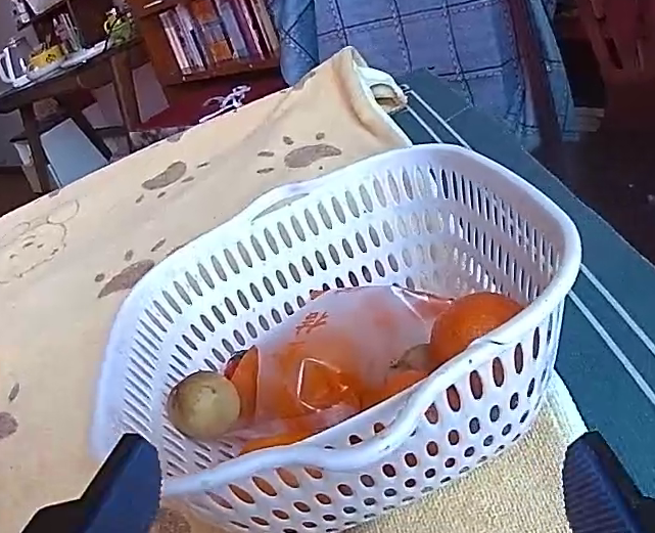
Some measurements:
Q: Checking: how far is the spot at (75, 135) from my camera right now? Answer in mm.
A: 3010 mm
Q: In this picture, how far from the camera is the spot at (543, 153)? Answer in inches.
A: 41.0 in
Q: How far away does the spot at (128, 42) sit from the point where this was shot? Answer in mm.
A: 1977 mm
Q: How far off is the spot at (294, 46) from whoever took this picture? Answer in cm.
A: 129.8 cm
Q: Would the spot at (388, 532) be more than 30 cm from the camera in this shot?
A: no
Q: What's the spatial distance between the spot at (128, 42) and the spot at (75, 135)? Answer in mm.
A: 1206 mm
